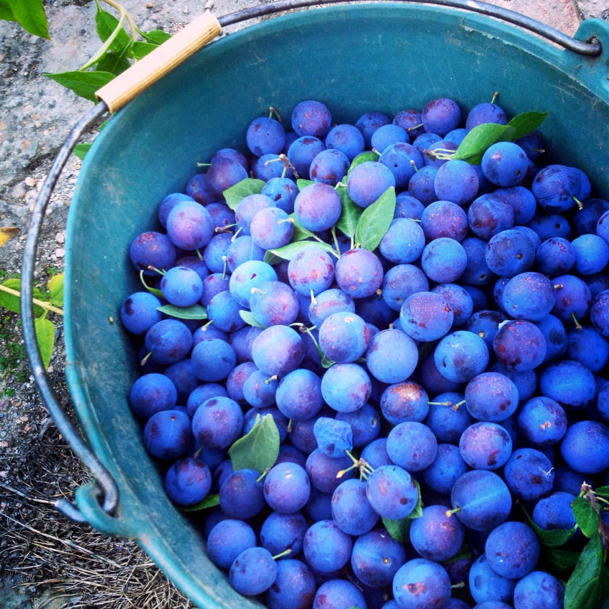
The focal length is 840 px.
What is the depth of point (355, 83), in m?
0.636
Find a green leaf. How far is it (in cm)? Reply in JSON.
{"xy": [83, 82], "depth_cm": 57.7}
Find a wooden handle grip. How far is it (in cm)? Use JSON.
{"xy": [160, 61], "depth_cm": 52.4}
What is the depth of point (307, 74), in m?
0.627
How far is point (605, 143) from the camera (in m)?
0.551
